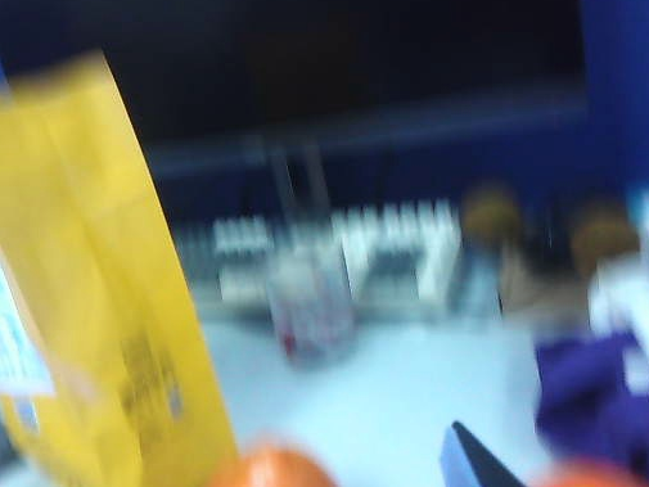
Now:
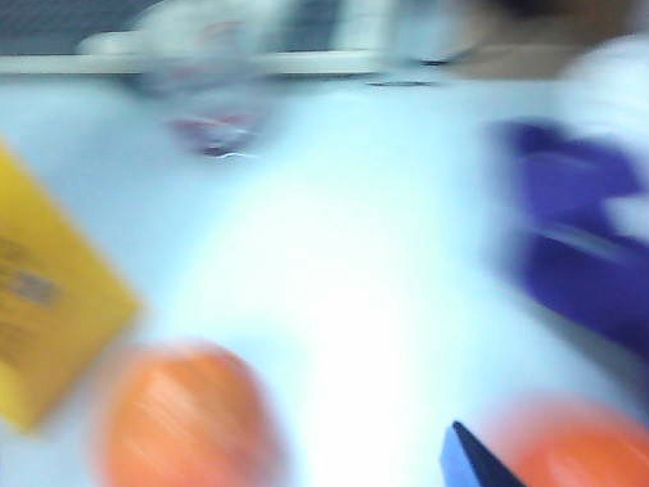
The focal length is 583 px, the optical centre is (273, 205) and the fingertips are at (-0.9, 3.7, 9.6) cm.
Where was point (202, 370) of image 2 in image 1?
[289, 457]
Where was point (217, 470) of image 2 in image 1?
out of view
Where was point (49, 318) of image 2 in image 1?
[175, 428]
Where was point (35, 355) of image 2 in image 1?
[157, 454]
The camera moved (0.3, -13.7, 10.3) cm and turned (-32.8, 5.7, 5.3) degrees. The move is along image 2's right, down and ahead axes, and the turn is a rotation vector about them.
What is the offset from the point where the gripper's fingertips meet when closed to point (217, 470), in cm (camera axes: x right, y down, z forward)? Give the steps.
Same point in image 1: out of view, so can't triangulate
Depth by eye: about 22.3 cm
Right of the camera = (x - centre x) * depth / focal length = (217 - 273) * 22.3 / 583 = -2.1 cm
Down from the camera = (y - centre y) * depth / focal length = (470 - 205) * 22.3 / 583 = 10.1 cm
Offset = (right, down, depth) - fingertips = (-2.1, 10.1, 22.3) - (-0.9, 3.7, 9.6) = (-1.2, 6.4, 12.7) cm
Would the fingertips close on that exact spot? no
